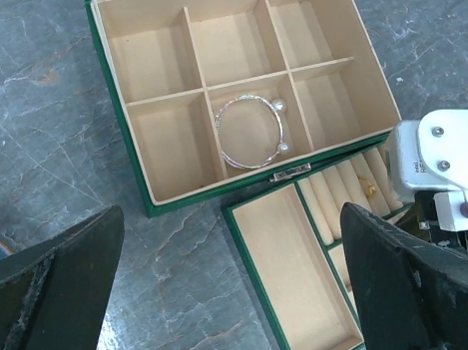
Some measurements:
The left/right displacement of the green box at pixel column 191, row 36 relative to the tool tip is 3.6 cm left.
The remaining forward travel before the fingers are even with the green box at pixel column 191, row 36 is 22.0 cm.
